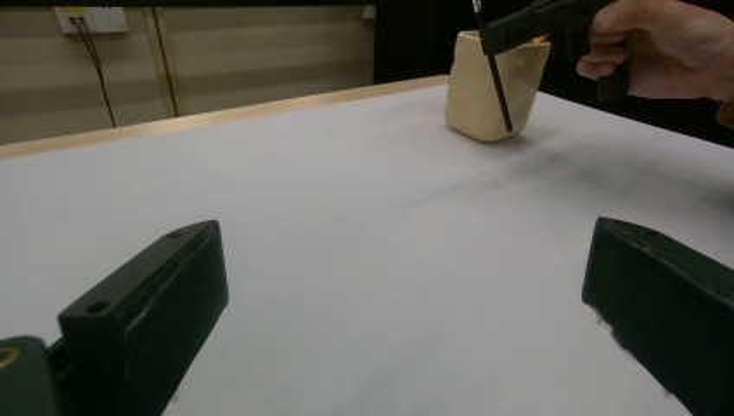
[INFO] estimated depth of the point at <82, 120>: 123 centimeters
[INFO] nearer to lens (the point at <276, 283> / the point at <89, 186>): the point at <276, 283>
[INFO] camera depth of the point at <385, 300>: 23 centimeters
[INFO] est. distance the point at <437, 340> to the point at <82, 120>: 146 centimeters
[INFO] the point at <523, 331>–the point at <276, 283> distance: 15 centimeters
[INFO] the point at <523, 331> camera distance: 22 centimeters
